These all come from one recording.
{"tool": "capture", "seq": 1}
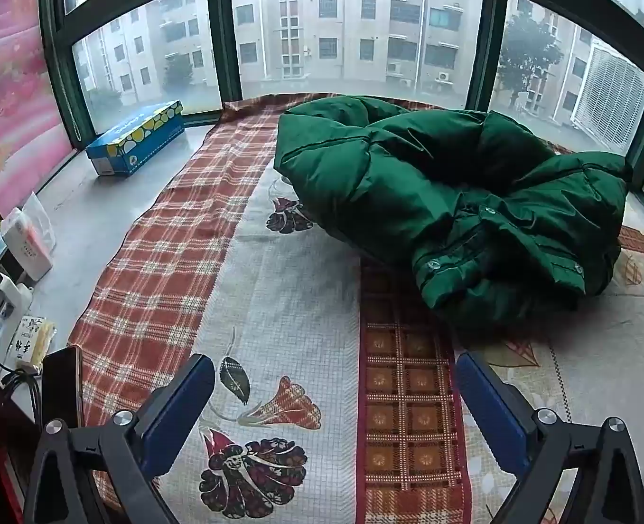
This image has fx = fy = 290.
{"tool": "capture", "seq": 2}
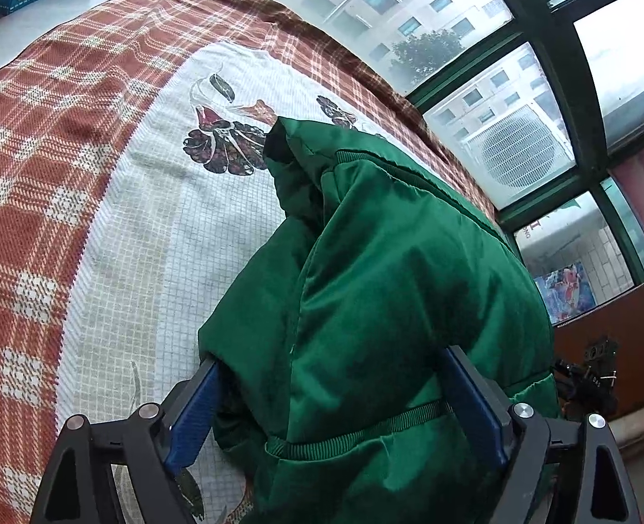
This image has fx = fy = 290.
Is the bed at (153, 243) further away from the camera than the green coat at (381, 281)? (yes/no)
Yes.
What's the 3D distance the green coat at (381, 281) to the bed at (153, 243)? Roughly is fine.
About 13cm.
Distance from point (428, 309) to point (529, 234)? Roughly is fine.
About 127cm.
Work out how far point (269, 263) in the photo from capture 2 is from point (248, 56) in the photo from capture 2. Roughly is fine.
About 34cm.
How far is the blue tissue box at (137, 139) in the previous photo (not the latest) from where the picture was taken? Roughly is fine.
About 56cm.
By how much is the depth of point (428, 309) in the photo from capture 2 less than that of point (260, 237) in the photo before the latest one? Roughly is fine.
28cm.
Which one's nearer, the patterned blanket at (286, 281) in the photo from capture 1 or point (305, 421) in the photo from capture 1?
Point (305, 421) in the photo from capture 1.
